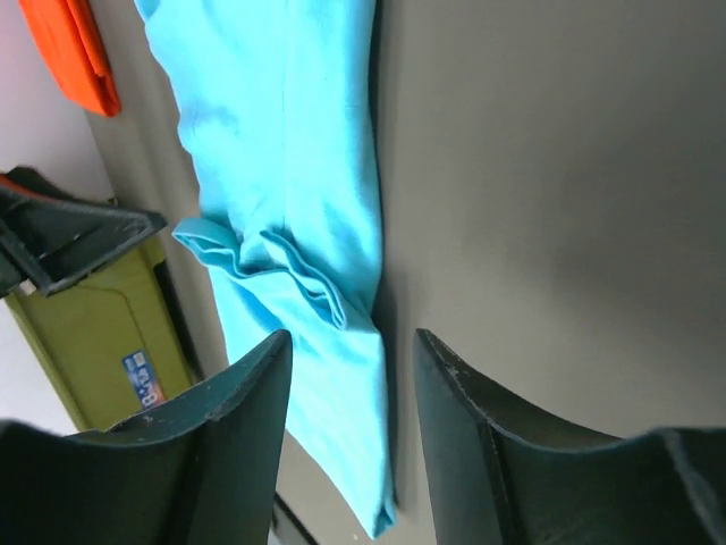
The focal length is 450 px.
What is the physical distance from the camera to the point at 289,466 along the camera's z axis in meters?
0.48

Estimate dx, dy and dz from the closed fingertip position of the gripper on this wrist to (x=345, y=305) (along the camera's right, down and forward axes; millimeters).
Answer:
(-5, -6, 71)

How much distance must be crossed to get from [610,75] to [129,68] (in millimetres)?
412

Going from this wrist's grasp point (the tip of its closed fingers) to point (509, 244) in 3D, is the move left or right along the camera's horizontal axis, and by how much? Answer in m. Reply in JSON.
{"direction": "right", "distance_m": 0.055}

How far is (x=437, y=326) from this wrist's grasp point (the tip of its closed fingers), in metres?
0.07

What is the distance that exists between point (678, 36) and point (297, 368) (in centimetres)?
28.0

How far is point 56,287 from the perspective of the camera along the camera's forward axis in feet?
1.04

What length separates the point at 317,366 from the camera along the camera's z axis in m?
0.29

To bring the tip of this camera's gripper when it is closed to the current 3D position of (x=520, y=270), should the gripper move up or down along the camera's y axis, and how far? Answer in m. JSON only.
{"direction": "up", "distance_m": 0.022}

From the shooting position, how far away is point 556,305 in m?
0.15

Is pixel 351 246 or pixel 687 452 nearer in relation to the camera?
pixel 687 452

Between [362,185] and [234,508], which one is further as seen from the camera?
[362,185]

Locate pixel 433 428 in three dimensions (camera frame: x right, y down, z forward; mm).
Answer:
(17, 37, 109)

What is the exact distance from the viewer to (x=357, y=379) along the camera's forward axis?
0.806 feet

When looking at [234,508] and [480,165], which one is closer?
[234,508]

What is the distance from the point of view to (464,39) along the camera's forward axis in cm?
13.8

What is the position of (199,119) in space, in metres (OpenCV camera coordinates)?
(-0.104, -0.099, 0.280)

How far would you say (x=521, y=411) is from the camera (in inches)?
3.20

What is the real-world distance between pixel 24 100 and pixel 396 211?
0.69 meters

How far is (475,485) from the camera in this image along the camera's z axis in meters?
0.07

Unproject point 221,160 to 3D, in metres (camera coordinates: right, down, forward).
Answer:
(-0.090, -0.074, 0.283)

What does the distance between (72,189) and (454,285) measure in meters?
0.69

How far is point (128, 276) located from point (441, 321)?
468mm

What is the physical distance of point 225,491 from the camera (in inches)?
2.87

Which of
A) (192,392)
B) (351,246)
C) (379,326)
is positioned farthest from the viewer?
(379,326)

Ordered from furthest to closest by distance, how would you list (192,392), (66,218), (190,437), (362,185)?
(66,218) → (362,185) → (192,392) → (190,437)

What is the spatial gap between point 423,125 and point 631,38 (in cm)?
7.2
